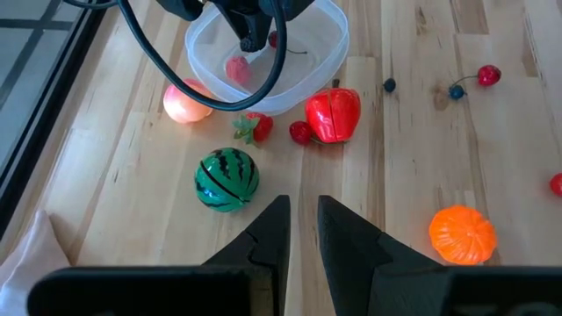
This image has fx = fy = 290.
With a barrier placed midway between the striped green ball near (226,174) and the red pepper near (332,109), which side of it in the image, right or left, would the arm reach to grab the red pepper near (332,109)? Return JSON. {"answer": "right"}
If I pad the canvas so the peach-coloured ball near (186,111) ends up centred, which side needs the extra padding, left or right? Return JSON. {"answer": "left"}
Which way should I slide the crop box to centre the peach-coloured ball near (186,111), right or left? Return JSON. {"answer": "left"}
